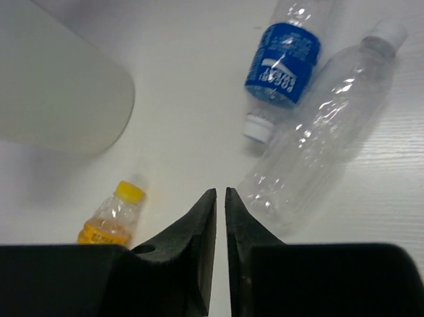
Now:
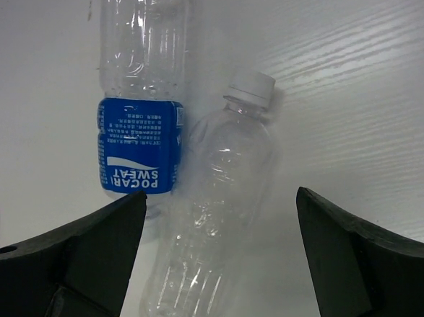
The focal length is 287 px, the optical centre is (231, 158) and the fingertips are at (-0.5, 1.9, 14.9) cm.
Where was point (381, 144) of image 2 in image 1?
out of view
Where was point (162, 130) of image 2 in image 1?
[309, 52]
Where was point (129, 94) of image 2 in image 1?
[296, 24]
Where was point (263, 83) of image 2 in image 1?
[402, 31]
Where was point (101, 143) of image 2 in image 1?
[261, 51]
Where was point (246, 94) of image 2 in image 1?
[387, 35]
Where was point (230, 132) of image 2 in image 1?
[362, 61]
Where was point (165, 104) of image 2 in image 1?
[316, 38]
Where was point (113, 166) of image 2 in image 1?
[265, 66]
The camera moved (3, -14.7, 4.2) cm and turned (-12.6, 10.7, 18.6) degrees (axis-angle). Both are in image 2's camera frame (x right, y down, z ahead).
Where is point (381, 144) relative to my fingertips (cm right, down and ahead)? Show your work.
Match in image 1: out of view, so can't triangulate
Depth by eye ≈ 20.6 cm
Right of the camera = (x − centre x) × depth ÷ focal length = (381 − 231) × 20.6 ÷ 287 = 10.8 cm
Down from the camera = (y − centre y) × depth ÷ focal length = (144 − 158) × 20.6 ÷ 287 = -1.0 cm
Offset = (right, down, depth) − fingertips = (10.8, -1.0, 20.6) − (-0.5, 1.9, 14.9) = (11.3, -2.9, 5.7) cm
Would the fingertips close on that exact spot? no
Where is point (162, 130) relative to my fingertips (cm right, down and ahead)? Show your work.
Match in image 1: (309, 52)
Lens distortion: small
With the camera's turn undone = (309, 52) rotated by (12.6, -10.7, -18.6) degrees = (208, -36)
Parallax in y = -36 − 130 = -166 px
Pixels from centre = -36 − 158 = -194 px
Depth = (focal length × move down − pixels from centre × move ahead) ÷ parallax = (287 × (-14.7) − (-194) × 4.2) ÷ (-166) = (-4218.9 − (-814.8)) ÷ (-166) = -3404.1 ÷ (-166) = 20.5 cm
Right of the camera = (x − centre x) × depth ÷ focal length = (162 − 231) × 20.5 ÷ 287 = -4.9 cm
Down from the camera = (y − centre y) × depth ÷ focal length = (130 − 158) × 20.5 ÷ 287 = -2.0 cm
Offset = (right, down, depth) − fingertips = (-4.9, -2.0, 20.5) − (-0.5, 1.9, 14.9) = (-4.4, -3.9, 5.6) cm
Would the fingertips close on that exact spot? no
